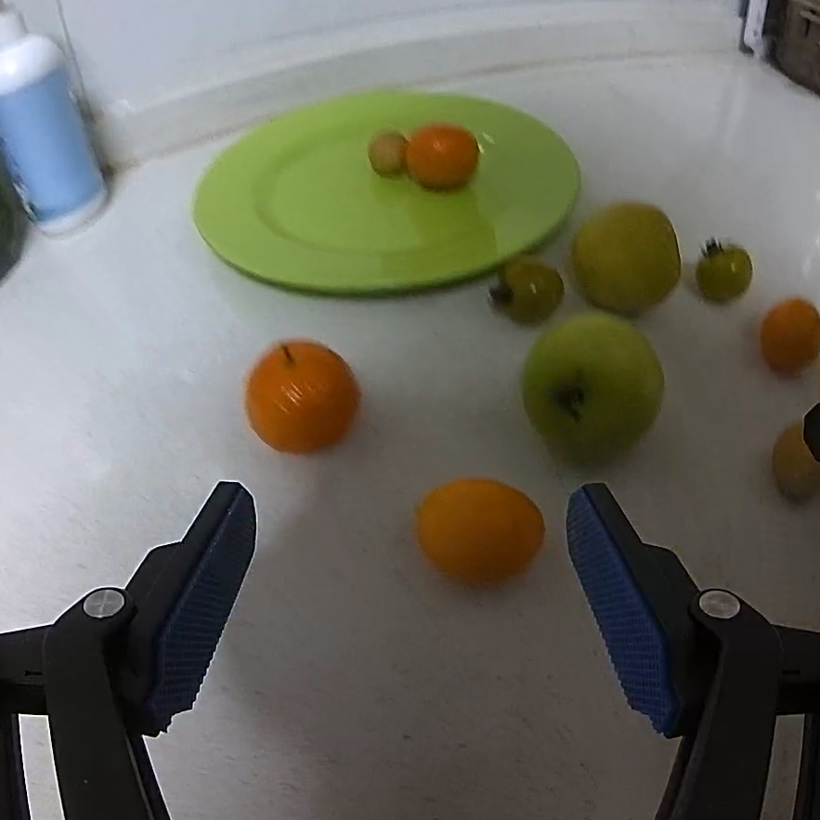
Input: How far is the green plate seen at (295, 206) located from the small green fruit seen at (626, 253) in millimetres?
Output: 186
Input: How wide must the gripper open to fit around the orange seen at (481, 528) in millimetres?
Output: 37
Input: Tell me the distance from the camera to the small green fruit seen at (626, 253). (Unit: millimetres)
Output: 222
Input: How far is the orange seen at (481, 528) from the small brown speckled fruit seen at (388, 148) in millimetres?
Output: 238
